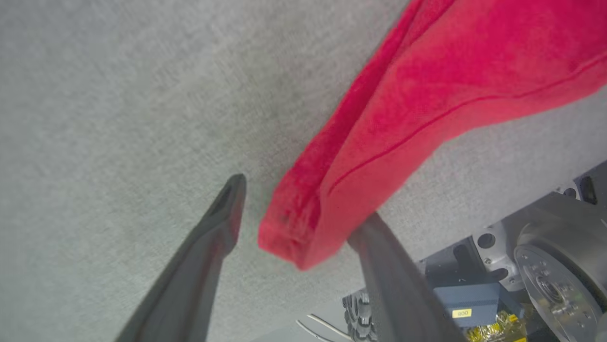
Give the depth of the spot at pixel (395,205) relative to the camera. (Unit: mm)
Roughly 132 millimetres from the viewpoint.
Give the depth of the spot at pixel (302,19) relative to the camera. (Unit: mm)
Maybe 98 millimetres.
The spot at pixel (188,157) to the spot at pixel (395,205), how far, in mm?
Around 113 millimetres.
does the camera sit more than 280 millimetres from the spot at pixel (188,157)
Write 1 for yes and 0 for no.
0
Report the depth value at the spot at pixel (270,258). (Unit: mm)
Around 140 millimetres.
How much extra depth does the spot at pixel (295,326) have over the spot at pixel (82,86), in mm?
About 57 millimetres.
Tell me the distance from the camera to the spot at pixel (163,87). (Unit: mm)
The depth is 108 millimetres.
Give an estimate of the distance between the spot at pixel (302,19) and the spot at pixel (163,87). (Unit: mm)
Estimated: 71 millimetres.
